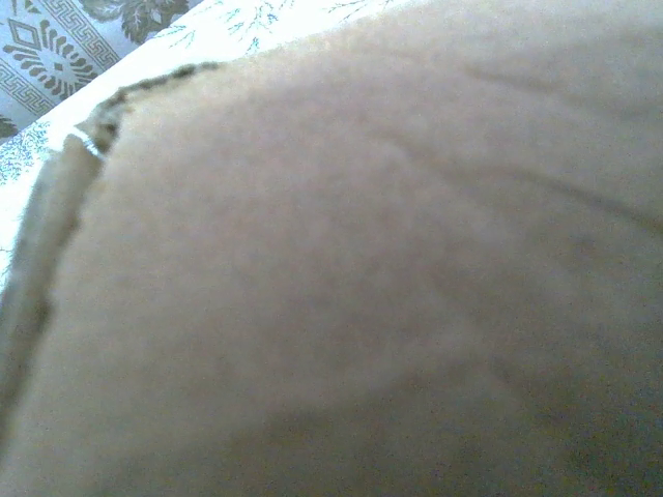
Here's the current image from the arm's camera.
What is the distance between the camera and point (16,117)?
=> approximately 0.260 meters
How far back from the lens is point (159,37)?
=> approximately 0.260 meters
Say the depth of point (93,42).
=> approximately 0.258 meters
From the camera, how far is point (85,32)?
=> approximately 0.252 meters
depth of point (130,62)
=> approximately 0.256 meters
